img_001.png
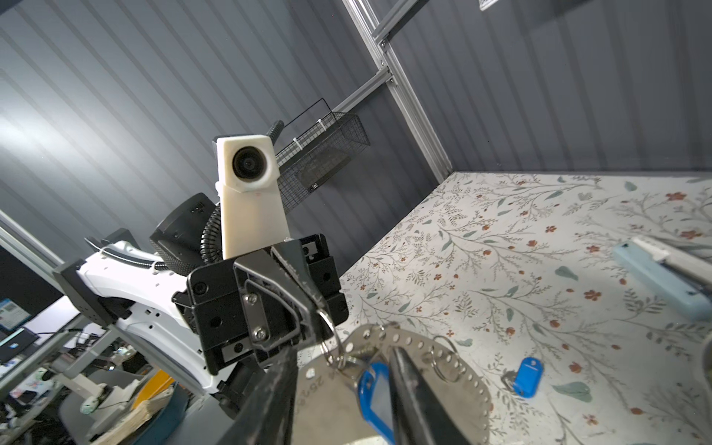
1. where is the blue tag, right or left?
Right
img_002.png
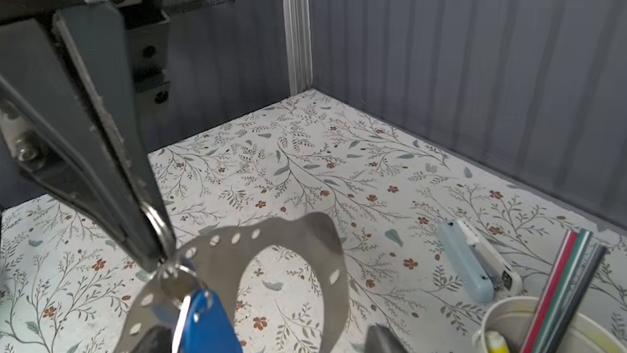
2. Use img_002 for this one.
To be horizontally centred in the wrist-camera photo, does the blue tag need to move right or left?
Right
